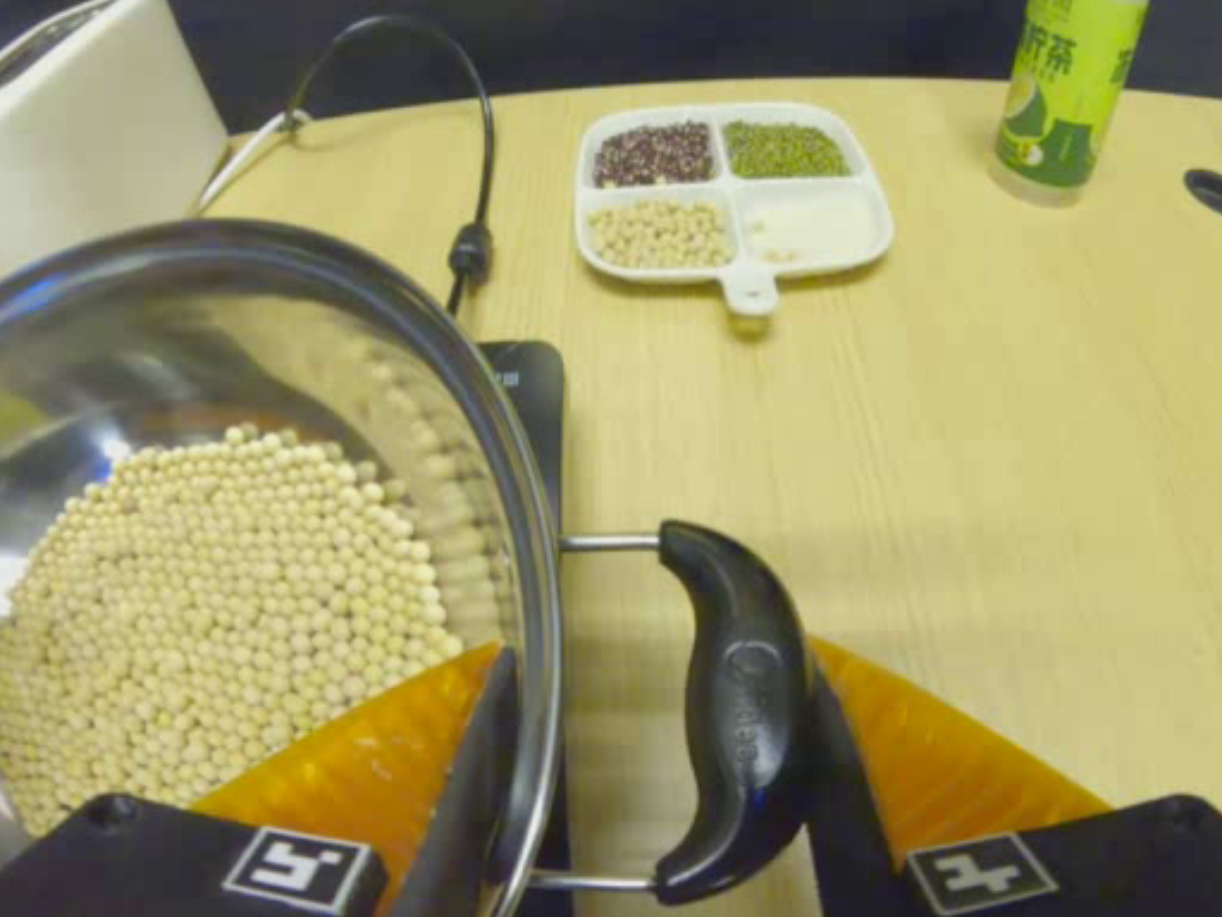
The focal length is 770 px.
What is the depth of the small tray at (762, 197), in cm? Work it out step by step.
Real size ≈ 16.2 cm
Edge pixels: (576, 210), (889, 210)
Size in the image = 889 − 576 = 313 px
Depth = focal length × real size / size in the image = 770 × 16.2 / 313 = 39.9 cm
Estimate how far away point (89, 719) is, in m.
0.16
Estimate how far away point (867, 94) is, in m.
0.49
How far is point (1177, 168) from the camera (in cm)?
42.5
